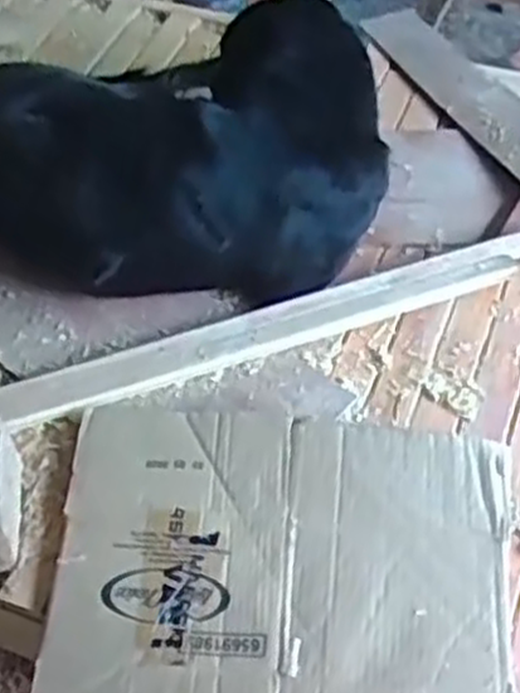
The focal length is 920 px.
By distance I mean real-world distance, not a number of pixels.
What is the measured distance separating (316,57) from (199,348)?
31.3 cm

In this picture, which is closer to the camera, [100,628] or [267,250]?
[100,628]

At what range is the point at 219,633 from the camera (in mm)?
736

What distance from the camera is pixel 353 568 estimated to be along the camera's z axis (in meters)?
0.768

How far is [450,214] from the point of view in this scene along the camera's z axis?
3.422 ft

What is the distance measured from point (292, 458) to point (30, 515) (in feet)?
0.795

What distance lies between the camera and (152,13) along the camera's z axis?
1.349 metres

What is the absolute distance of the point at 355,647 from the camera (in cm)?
72.4

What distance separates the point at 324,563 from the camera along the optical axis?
77.3 centimetres

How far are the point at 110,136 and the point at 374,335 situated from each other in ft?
1.073

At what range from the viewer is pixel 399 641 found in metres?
0.724

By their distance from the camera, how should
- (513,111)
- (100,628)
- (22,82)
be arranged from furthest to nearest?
1. (513,111)
2. (22,82)
3. (100,628)

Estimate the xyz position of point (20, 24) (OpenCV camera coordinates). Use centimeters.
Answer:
(-33.4, -44.7, 132.9)

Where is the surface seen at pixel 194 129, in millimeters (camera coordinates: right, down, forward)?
(-62, -206, 899)

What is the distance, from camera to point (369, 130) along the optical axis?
0.944 meters

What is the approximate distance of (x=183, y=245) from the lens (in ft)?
2.913

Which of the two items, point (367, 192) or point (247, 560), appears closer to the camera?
point (247, 560)

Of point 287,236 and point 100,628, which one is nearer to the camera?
point 100,628

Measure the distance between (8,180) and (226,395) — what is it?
30.6 cm

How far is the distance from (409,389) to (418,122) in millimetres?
414

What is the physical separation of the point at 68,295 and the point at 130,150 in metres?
0.175

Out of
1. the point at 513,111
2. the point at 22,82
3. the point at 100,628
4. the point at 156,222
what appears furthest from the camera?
the point at 513,111

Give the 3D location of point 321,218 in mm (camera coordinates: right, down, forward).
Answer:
(61, -126, 925)
